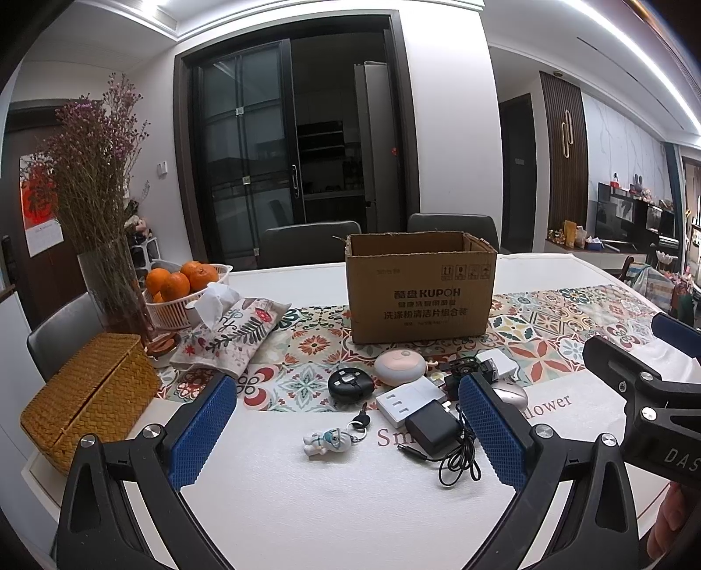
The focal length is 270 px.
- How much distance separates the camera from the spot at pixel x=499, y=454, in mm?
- Roughly 68 mm.
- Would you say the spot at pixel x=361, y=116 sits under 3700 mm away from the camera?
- Yes.
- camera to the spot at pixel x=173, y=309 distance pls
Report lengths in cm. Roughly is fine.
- Roughly 50 cm.
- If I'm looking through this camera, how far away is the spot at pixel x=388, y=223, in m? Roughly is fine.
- Roughly 1.81 m.
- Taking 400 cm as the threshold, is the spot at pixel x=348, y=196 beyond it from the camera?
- No.
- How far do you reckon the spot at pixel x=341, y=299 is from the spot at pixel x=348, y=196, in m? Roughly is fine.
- Roughly 2.22 m.
